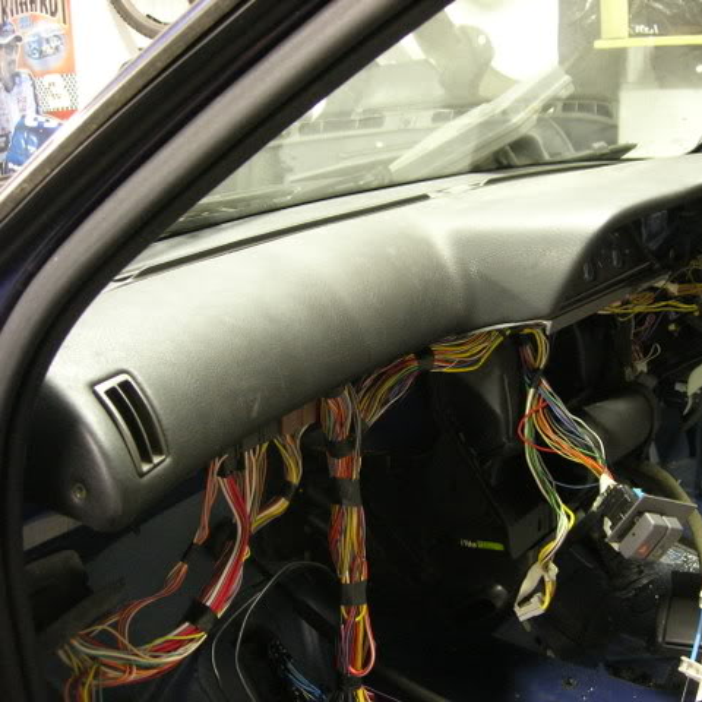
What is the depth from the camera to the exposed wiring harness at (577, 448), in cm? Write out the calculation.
Edges: (537, 329), (526, 621)
Actual span across the line of sight ≈ 35.7 cm
Span in pixels = √((537 − 526)² + (621 − 329)²) = 292 px
Focal length ≈ 1030 px
Distance from the camera = focal length × actual span / span in pixels = 1030 × 35.7 / 292 = 125.9 cm
